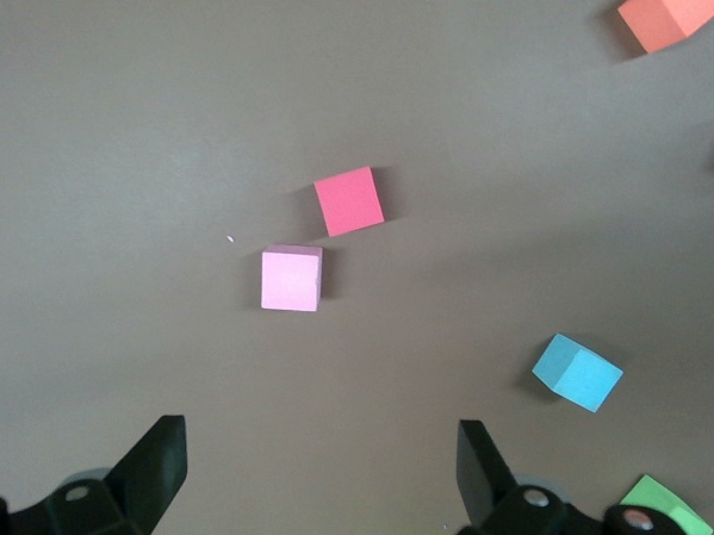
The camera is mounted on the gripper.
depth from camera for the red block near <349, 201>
In this image, the depth of the red block near <349, 201> is roughly 48.5 cm.
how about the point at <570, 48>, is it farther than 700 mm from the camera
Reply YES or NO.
NO
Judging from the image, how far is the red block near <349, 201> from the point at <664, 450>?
The point at <664, 450> lies at a distance from the red block near <349, 201> of about 53.8 cm.
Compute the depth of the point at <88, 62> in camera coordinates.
Relative to the camera, the point at <88, 62> sits at a depth of 50.6 cm.
